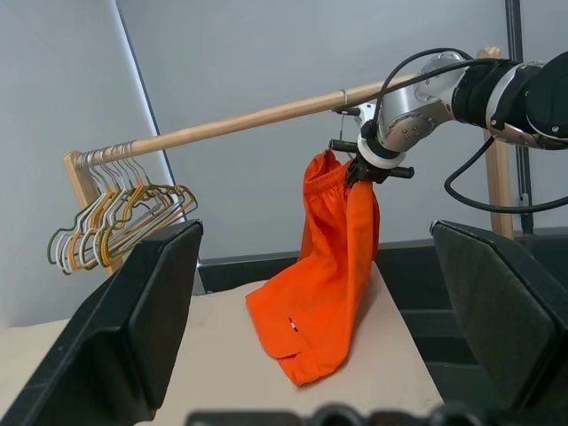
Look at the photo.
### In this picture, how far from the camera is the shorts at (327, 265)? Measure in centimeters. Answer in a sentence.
The depth is 56.4cm.

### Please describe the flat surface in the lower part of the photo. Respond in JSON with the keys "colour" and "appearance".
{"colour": "beige", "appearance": "smooth and plain"}

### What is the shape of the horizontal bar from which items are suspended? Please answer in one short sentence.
The bar is long, straight and rod-like.

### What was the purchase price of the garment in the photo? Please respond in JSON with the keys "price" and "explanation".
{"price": null, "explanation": "The purchase price cannot be determined from the photo."}

